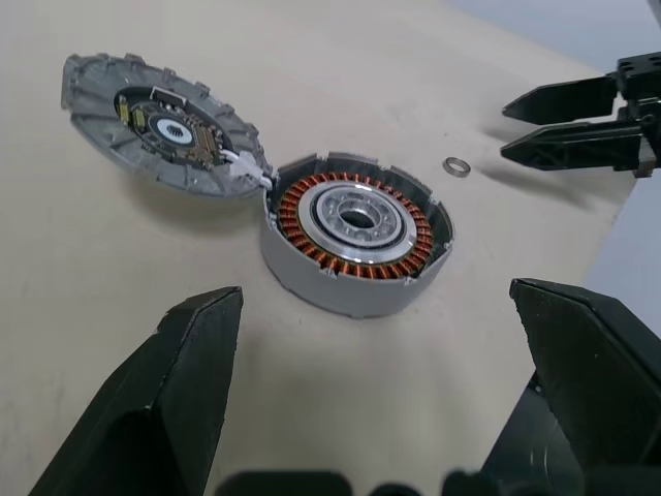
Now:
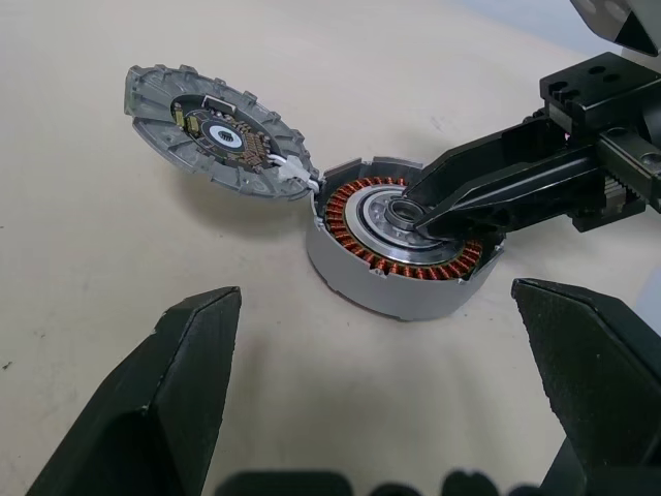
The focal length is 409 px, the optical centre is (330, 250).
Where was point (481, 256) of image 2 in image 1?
[431, 254]
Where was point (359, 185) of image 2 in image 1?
[314, 181]
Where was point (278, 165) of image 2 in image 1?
[230, 162]
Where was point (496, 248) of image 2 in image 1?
[445, 245]
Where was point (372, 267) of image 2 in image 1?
[322, 266]
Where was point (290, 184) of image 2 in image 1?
[242, 182]
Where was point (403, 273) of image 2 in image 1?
[354, 272]
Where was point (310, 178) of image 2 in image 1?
[263, 175]
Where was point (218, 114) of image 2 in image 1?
[167, 107]
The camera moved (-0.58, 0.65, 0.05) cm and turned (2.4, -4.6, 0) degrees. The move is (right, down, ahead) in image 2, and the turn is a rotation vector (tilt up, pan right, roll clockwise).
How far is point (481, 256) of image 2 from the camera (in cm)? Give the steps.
Match in image 1: (431, 254)
Lens distortion: small
Corrected for the turn = (431, 254) rotated by (-2.4, 4.6, 0) degrees = (467, 271)
Shift in y = 271 - 256 = 15 px
Pixels from centre = 271 - 250 = 21 px
Depth = (focal length * move down - pixels from centre * move ahead) / shift = (409 * 0.65 - 21 * 0.05) / 15 = (265.85 - 1.05) / 15 = 264.8 / 15 = 17.7 cm
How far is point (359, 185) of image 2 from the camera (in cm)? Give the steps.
Match in image 1: (314, 181)
Lens distortion: small
Corrected for the turn = (314, 181) rotated by (-2.4, 4.6, 0) degrees = (347, 199)
Shift in y = 199 - 185 = 14 px
Pixels from centre = 199 - 250 = -51 px
Depth = (focal length * move down - pixels from centre * move ahead) / shift = (409 * 0.65 - (-51) * 0.05) / 14 = (265.85 - (-2.55)) / 14 = 268.4 / 14 = 19.2 cm
